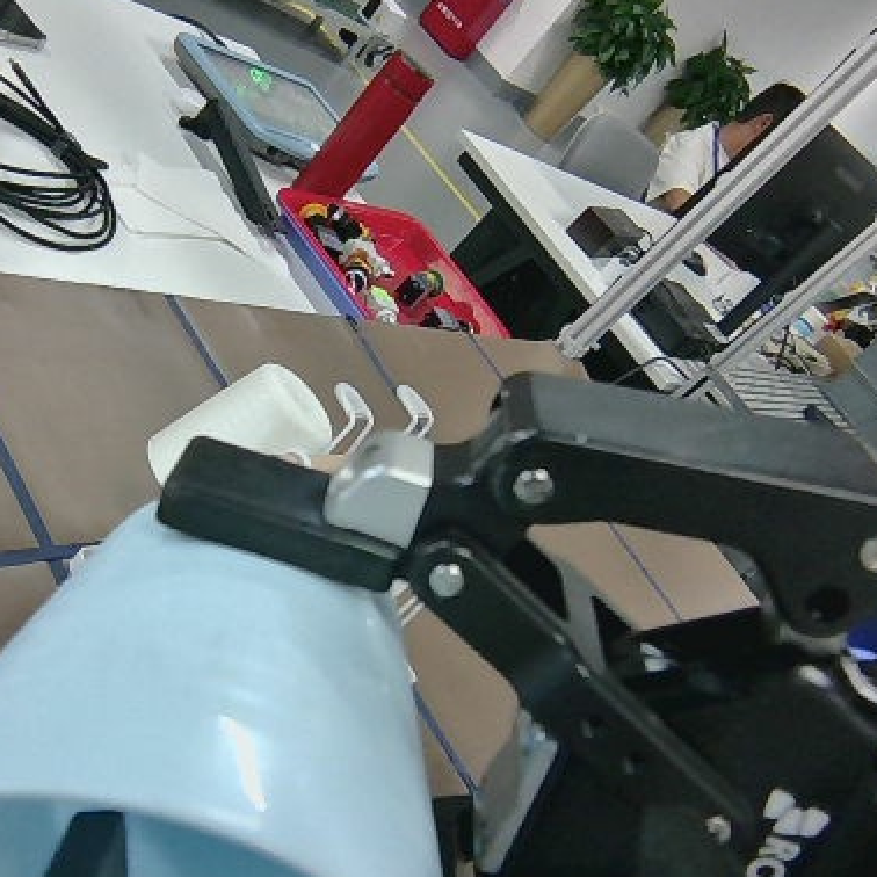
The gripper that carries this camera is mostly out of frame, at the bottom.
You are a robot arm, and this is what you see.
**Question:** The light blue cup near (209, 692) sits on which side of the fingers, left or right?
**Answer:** Left.

